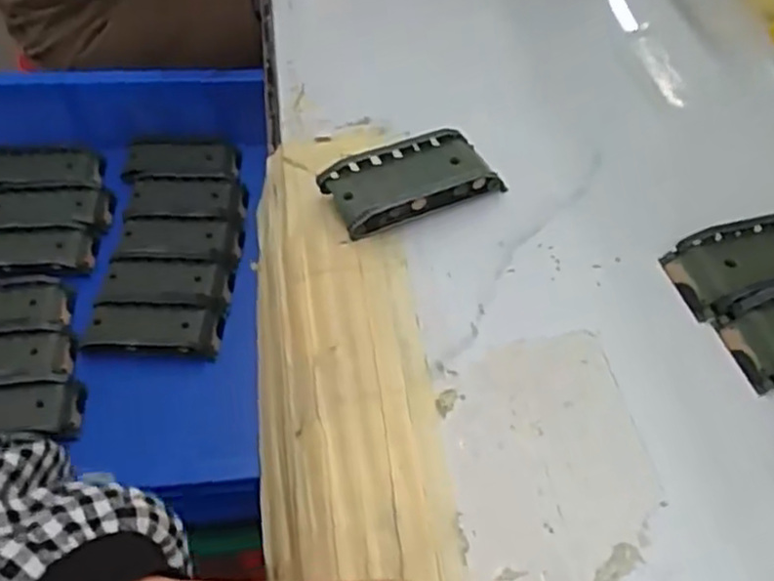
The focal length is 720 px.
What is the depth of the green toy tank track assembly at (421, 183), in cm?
39.5
